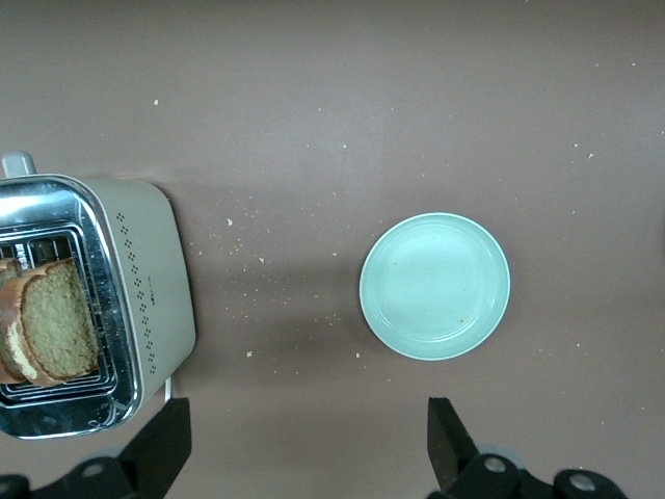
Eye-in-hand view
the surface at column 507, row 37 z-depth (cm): 50.3
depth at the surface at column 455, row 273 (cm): 54.2
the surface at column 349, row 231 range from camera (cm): 53.8
